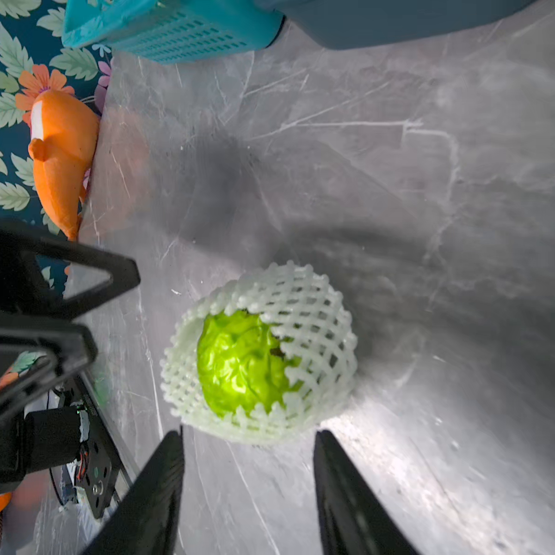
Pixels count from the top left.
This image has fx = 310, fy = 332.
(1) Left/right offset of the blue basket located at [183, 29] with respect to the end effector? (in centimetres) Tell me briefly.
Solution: Something like 4.5cm to the left.
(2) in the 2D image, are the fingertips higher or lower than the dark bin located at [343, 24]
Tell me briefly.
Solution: In the 2D image, the fingertips appear lower than the dark bin located at [343, 24].
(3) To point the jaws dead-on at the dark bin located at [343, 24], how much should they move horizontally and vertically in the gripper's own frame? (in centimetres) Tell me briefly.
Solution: You'd move 5.3cm to the right and 12.3cm up.
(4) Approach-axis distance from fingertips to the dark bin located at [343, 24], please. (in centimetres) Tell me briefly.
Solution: 14.0cm more.
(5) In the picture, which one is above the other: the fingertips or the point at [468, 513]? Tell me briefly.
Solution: The fingertips appear above the point at [468, 513] in the picture.
